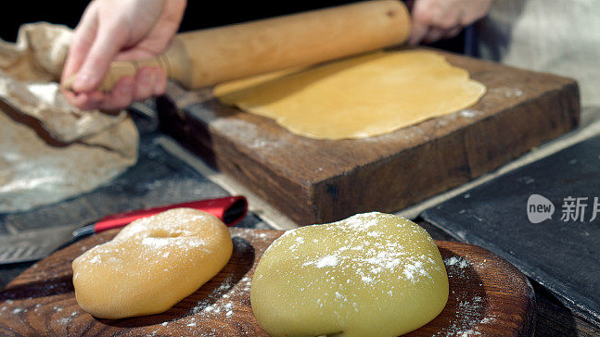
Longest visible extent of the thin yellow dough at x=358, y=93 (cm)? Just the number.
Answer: 25
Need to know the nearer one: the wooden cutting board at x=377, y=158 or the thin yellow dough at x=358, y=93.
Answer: wooden cutting board
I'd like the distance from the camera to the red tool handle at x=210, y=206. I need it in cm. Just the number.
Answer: 49
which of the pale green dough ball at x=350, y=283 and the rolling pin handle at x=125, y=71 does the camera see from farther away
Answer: rolling pin handle
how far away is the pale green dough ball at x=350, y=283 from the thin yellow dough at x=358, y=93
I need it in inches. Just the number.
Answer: 11
